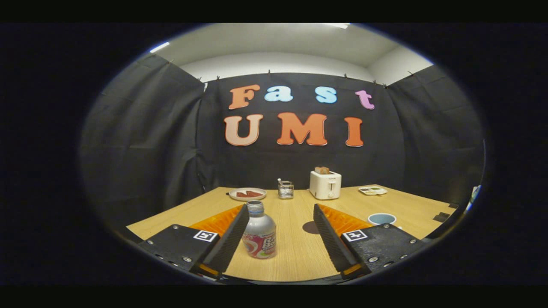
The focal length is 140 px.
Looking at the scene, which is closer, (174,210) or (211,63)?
(174,210)

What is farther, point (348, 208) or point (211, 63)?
point (211, 63)

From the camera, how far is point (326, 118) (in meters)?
0.957

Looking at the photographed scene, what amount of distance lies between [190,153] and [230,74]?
1043mm

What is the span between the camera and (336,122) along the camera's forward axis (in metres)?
0.949

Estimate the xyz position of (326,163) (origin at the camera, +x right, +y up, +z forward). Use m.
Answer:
(0.353, -0.032, 0.968)

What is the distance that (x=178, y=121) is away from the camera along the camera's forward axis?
0.874 meters

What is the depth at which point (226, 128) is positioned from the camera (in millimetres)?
1040

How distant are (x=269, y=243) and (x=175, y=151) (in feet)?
3.436

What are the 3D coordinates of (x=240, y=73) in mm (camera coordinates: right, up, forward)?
(-388, 1050, 1176)

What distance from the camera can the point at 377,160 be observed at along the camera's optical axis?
0.890 meters

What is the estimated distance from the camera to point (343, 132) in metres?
0.942

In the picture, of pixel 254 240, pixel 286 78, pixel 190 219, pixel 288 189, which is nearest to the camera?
pixel 254 240

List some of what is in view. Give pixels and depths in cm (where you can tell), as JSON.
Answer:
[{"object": "plate", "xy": [247, 194], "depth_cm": 75.0}, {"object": "bottle", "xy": [259, 231], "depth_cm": 21.3}, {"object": "flat tray", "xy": [373, 191], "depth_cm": 64.4}, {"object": "white toaster", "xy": [325, 185], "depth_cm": 64.0}, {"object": "small metal holder", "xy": [285, 189], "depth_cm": 70.3}, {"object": "light blue cup", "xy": [382, 218]}]

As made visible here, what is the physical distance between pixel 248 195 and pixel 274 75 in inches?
42.53

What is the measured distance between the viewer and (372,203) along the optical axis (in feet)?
1.673

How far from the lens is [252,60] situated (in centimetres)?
116.4

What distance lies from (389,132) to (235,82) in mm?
1410
